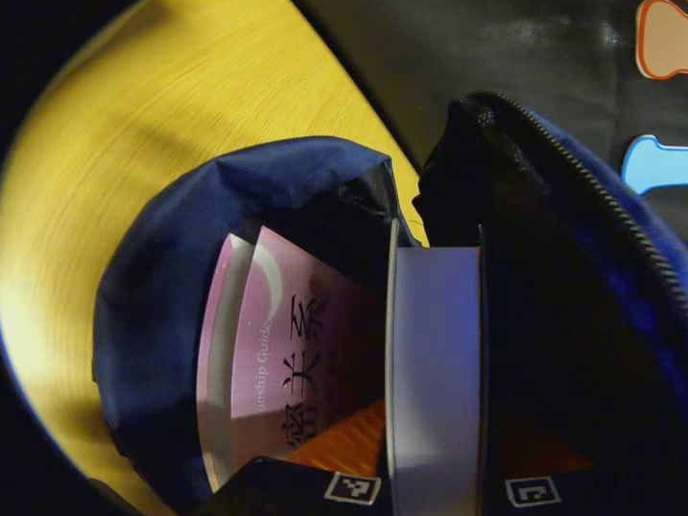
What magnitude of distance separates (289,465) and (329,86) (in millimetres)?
375

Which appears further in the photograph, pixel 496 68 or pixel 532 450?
pixel 496 68

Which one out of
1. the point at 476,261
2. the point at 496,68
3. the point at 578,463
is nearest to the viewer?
the point at 578,463

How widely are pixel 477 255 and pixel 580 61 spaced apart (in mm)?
323

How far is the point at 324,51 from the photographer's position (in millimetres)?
288

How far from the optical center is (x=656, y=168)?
26.5 centimetres

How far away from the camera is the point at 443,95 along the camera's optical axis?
319 mm

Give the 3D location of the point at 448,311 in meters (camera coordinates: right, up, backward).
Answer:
(0.035, -0.021, -0.097)

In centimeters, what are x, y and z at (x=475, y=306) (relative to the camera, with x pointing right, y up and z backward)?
(4.3, -1.9, -9.4)

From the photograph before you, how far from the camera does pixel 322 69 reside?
29.5cm

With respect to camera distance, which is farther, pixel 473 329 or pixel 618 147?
pixel 618 147

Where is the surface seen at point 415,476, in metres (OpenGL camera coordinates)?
(0.016, -0.082, -0.076)

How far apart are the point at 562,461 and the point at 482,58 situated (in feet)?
1.27

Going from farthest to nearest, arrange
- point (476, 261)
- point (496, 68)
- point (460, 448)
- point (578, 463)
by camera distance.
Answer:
point (496, 68), point (476, 261), point (460, 448), point (578, 463)

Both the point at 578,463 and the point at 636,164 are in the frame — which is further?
the point at 636,164

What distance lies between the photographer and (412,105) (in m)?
0.35

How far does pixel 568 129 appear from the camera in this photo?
290 mm

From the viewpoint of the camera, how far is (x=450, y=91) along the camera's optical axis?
1.018ft

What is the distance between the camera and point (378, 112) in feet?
1.27

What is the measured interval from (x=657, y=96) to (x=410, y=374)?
43.0 centimetres

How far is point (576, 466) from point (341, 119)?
1.279ft

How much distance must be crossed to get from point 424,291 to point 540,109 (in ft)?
1.16

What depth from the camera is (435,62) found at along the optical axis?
27.8cm
